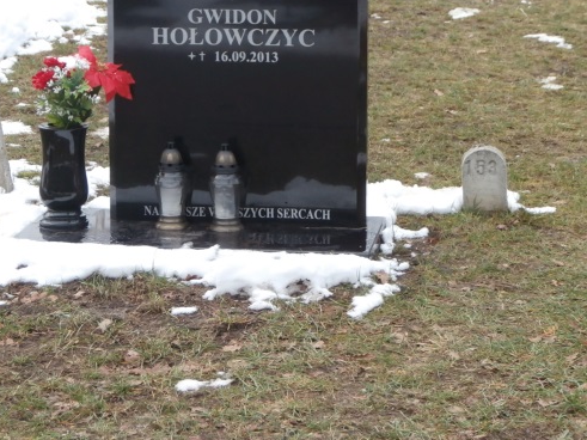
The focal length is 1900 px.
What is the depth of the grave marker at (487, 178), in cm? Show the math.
Edge pixels: (485, 145), (485, 212)
Actual span across the line of sight ≈ 19.4 cm
Span in the image = 212 - 145 = 67 px
Depth = focal length × actual span / span in the image = 1900 × 19.4 / 67 = 550.1 cm
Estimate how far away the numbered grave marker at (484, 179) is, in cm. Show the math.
Edge pixels: (484, 145), (484, 211)
Actual span across the line of sight ≈ 19.2 cm
Span in the image = 211 - 145 = 66 px
Depth = focal length × actual span / span in the image = 1900 × 19.2 / 66 = 552.7 cm
